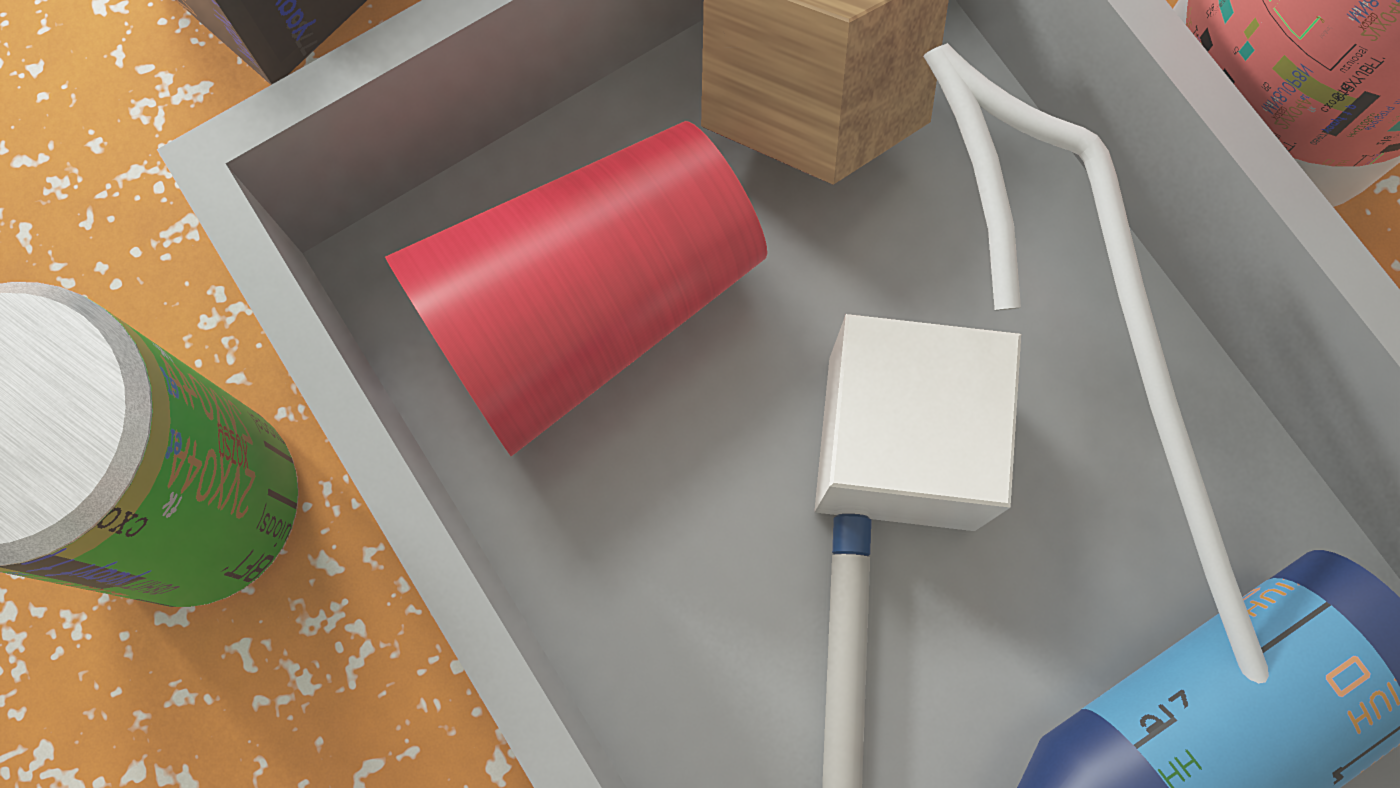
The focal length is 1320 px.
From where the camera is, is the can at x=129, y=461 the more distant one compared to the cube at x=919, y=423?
no

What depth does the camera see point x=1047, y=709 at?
39.5 centimetres or so.

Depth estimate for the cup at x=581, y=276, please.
Roughly 36.2 centimetres from the viewpoint.

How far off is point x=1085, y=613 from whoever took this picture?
Looks like 40.2 centimetres.

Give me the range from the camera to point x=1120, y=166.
It's about 41.5 centimetres away.

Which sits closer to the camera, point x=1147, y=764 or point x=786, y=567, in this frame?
point x=1147, y=764

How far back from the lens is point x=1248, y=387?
Close to 41.9 centimetres.

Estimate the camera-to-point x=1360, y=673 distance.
It's roughly 34.5 centimetres from the lens.

